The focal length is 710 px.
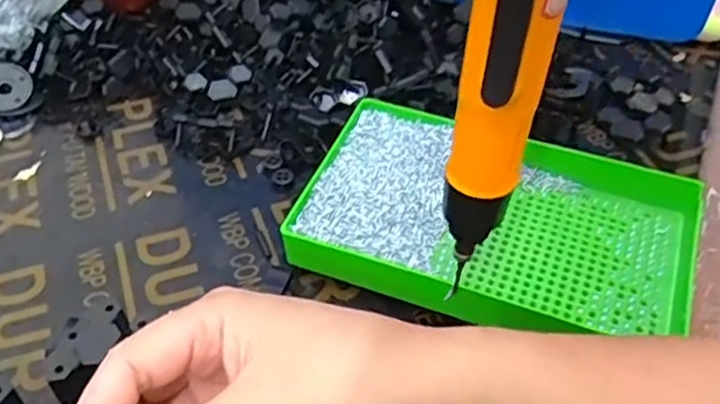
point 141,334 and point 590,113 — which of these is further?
point 590,113

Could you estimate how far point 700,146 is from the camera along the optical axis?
1.859 feet

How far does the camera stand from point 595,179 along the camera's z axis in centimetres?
50.7

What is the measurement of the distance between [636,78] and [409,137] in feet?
0.741

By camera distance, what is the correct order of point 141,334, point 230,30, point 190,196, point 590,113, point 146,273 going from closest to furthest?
point 141,334
point 146,273
point 190,196
point 590,113
point 230,30

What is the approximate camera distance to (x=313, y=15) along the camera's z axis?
2.021 feet

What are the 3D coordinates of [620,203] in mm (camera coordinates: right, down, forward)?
(181, 2, 504)

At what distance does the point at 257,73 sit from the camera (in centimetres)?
59.9

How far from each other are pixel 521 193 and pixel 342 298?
0.496 feet

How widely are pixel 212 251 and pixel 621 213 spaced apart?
0.931 feet

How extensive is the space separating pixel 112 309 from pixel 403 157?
0.220 m

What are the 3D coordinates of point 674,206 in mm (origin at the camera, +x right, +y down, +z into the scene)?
(213, 3, 491)

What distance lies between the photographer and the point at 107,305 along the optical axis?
40.3 centimetres

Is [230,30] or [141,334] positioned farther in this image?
[230,30]

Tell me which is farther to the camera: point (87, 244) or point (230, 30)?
point (230, 30)

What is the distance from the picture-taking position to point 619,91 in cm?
59.4

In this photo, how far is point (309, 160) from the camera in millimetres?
542

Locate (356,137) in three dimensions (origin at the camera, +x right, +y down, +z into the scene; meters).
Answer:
(-0.003, -0.047, 0.520)

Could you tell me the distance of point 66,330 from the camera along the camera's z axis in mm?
397

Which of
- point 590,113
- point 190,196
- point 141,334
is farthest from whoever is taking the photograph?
point 590,113

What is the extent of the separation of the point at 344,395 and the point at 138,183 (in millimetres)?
345

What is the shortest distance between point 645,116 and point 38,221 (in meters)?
0.476

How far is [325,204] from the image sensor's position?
0.470m
